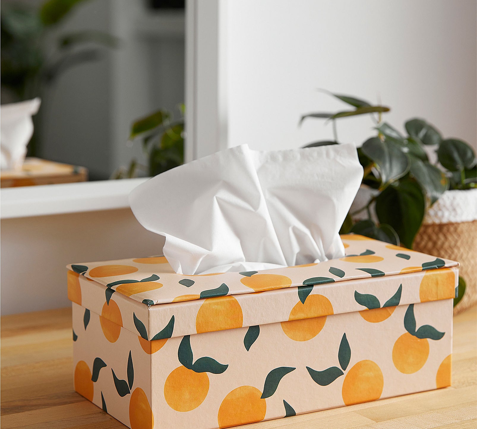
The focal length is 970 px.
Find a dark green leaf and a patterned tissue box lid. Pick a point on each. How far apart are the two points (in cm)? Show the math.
Dark green leaf: at (402, 209), depth ≈ 84.4 cm
Patterned tissue box lid: at (204, 286), depth ≈ 61.4 cm
Offset across the image ≈ 17.1 cm
Depth offset = 84.4 - 61.4 = 23.0 cm
Distance = sqrt(offset across the image^2 + depth offset^2) = sqrt(17.1^2 + 23.0^2) = 28.7 cm
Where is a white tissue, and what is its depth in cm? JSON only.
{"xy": [251, 207], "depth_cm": 66.4}
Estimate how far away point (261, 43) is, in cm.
96.9
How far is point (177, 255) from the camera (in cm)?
64.8
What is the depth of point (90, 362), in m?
0.665
